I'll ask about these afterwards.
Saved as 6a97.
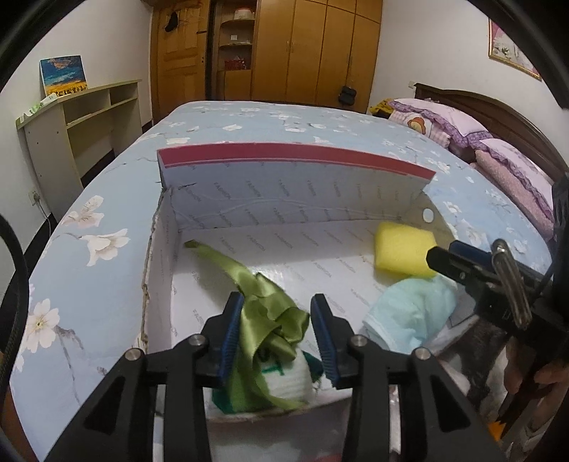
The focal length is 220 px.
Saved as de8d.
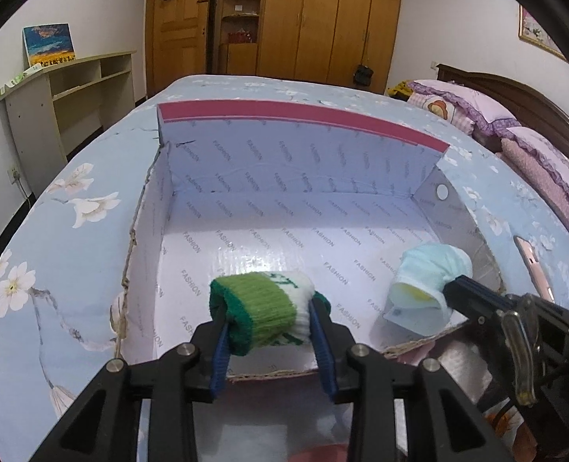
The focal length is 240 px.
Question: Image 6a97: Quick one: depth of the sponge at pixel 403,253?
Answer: 7.3 in

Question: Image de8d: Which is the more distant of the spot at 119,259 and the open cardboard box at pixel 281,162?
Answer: The open cardboard box at pixel 281,162

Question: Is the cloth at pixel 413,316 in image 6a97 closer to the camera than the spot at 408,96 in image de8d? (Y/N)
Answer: Y

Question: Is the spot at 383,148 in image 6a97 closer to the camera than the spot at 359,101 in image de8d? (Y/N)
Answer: Y

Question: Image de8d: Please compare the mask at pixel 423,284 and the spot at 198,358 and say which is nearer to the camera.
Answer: The spot at 198,358

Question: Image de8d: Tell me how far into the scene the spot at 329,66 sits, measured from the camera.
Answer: 90.8 in

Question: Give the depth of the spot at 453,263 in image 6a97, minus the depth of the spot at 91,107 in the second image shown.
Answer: -45.2 in

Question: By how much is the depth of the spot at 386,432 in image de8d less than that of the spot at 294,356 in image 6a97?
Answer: 2.6 in

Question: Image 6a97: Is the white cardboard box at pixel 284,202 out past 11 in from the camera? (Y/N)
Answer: N

